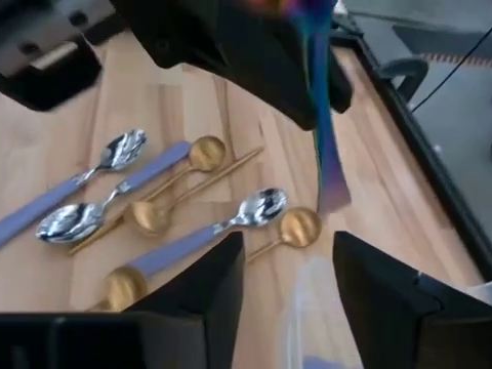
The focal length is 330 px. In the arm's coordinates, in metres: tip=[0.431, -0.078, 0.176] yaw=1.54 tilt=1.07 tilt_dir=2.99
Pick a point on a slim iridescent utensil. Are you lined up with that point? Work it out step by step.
Slim iridescent utensil: at (322, 112)
Going straight down, the gripper lands at: (222, 364)
Offset right in the image ≈ -0.002 m
Offset up in the image ≈ 0.022 m
Image right, in the arm's axes = (cos(yaw), sin(yaw)) = (cos(1.54), sin(1.54)) = (0.031, 1.000)
Image up, in the arm's axes = (-sin(yaw), cos(yaw)) = (-1.000, 0.031)
Move = offset right × image right + offset up × image up = -0.002 × (0.031, 1.000) + 0.022 × (-1.000, 0.031) = (-0.022, -0.001) m
Goal = tip + move = (0.431, -0.078) + (-0.022, -0.001) = (0.409, -0.079) m
Distance to move = √((-0.022)² + (-0.001)²) = 0.022 m
Lined up (within 0.02 m)? 0.022 ≥ 0.02, so no
